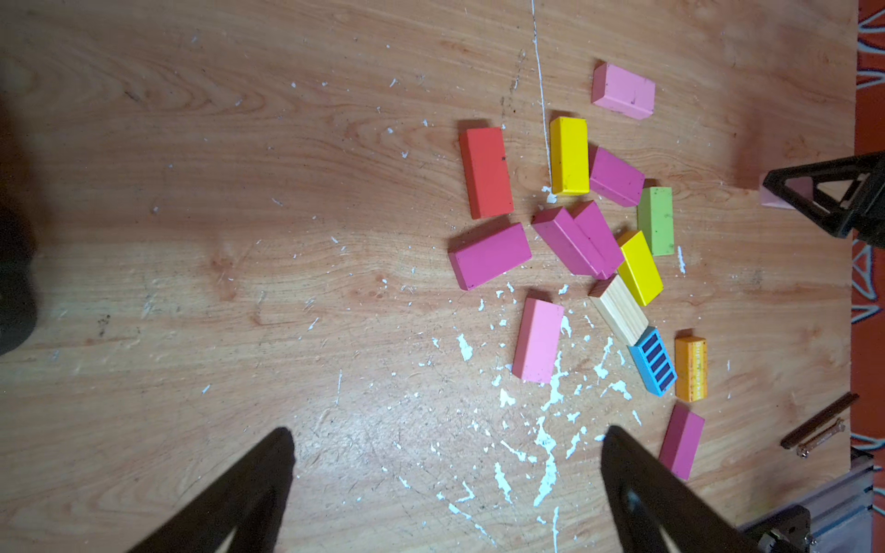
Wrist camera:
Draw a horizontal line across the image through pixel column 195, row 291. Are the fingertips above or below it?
Below.
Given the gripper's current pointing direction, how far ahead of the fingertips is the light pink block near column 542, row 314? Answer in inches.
Approx. 5.5 inches.
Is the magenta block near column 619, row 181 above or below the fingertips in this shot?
Above.
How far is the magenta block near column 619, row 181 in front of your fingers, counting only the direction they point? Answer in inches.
Approx. 8.3 inches.
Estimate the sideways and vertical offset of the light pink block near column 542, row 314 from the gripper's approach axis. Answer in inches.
Right by 2.9 inches / down by 2.1 inches.
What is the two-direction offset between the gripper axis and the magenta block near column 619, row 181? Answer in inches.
Right by 5.9 inches / up by 1.1 inches.
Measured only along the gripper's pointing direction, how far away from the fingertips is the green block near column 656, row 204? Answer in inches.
Approx. 8.6 inches.
